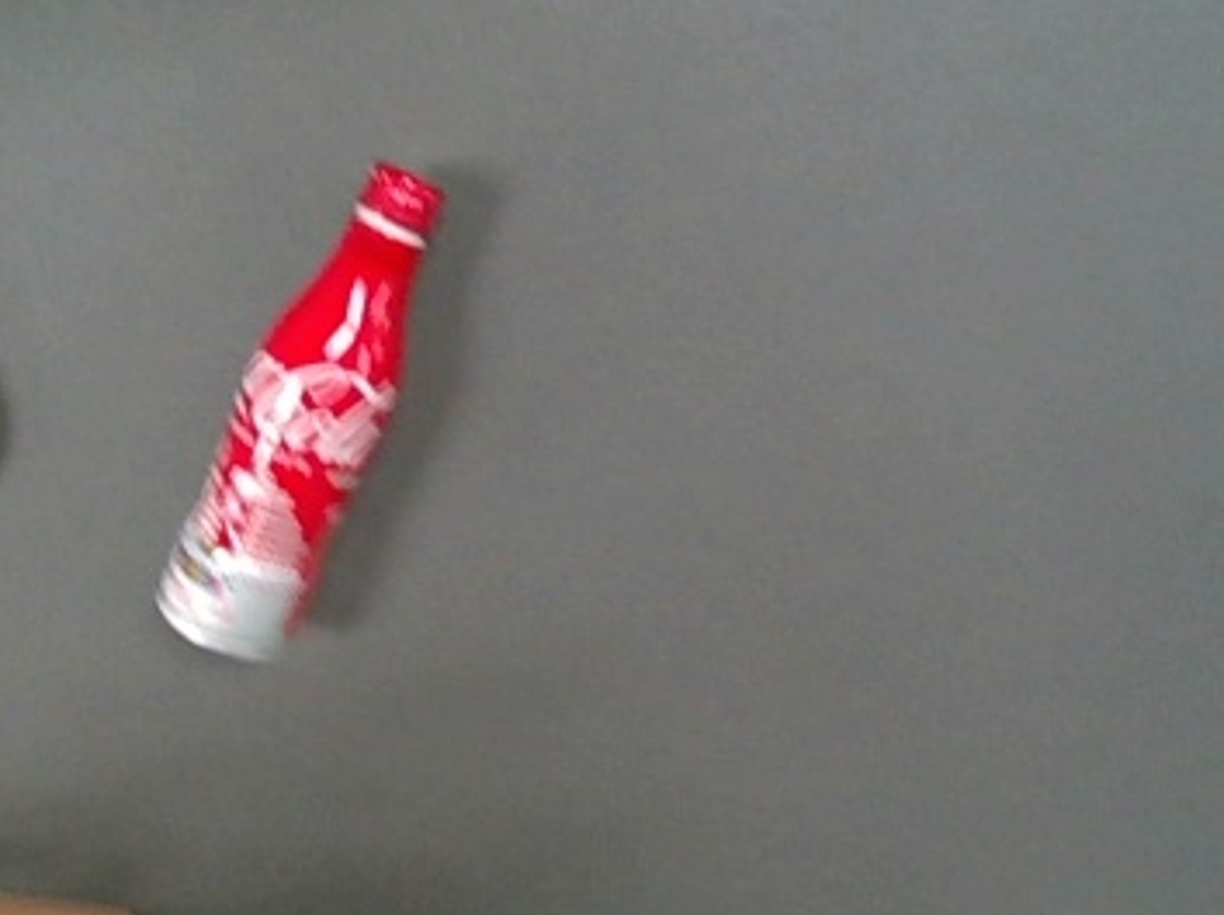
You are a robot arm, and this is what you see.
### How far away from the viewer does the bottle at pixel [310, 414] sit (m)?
about 0.47 m

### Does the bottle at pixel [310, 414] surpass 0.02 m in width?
yes

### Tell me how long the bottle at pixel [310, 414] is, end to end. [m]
about 0.19 m

